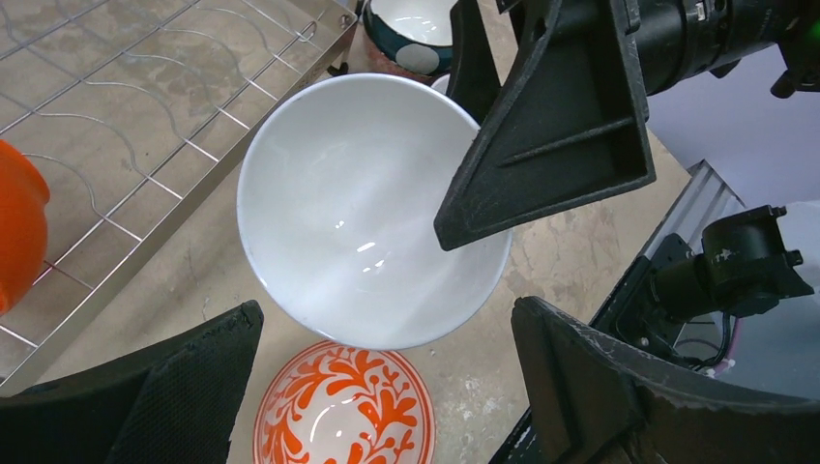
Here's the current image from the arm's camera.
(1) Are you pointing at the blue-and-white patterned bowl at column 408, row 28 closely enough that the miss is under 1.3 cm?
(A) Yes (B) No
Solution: (B) No
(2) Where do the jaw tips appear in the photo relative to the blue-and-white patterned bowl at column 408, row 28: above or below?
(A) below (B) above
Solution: (A) below
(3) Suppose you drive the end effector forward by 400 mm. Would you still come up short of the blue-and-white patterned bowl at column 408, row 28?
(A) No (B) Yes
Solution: (A) No
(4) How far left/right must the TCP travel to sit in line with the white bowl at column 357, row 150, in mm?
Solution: 19 mm to the left.
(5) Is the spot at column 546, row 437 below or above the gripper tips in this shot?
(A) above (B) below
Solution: (B) below
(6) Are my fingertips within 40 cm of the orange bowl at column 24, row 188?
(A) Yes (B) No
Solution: (A) Yes
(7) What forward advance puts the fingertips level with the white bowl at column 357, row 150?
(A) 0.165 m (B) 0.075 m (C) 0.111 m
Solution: (B) 0.075 m
